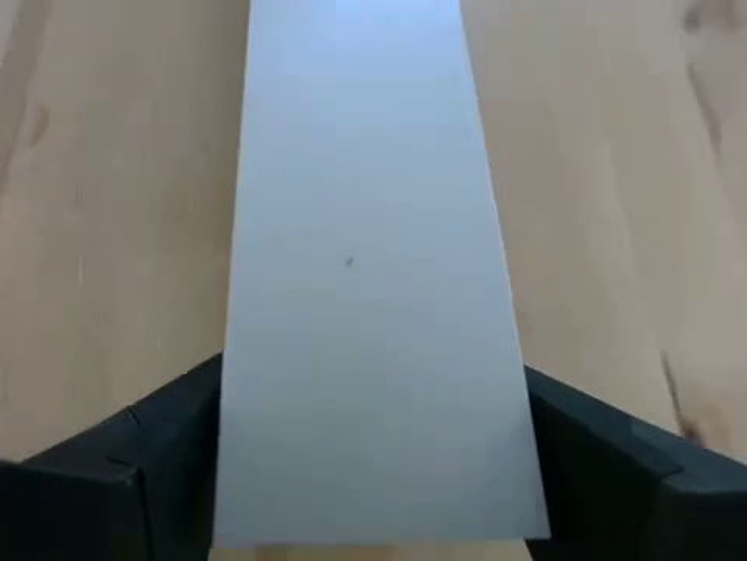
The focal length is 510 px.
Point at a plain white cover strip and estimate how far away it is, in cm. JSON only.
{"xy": [378, 444], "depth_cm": 7.6}
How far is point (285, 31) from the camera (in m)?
0.113
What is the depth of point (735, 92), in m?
0.207
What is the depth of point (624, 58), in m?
0.208
